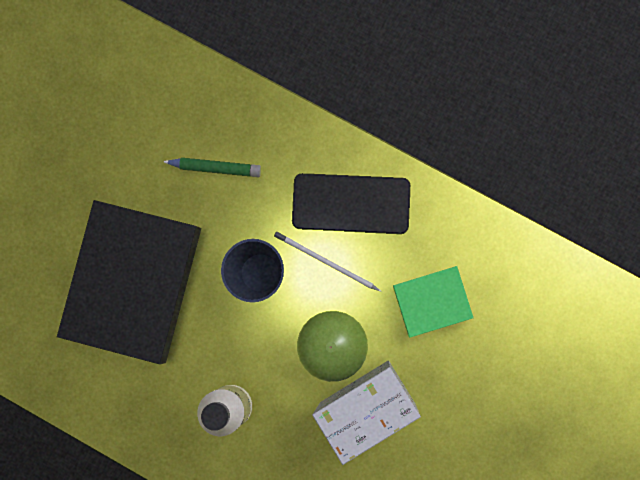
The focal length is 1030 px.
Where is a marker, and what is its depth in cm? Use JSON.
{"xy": [216, 167], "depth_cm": 125.2}
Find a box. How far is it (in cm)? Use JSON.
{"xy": [129, 282], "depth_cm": 122.7}
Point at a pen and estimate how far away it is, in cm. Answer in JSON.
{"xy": [326, 261], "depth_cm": 124.4}
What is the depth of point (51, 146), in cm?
128.1
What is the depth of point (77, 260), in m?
1.23
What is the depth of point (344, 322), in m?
1.18
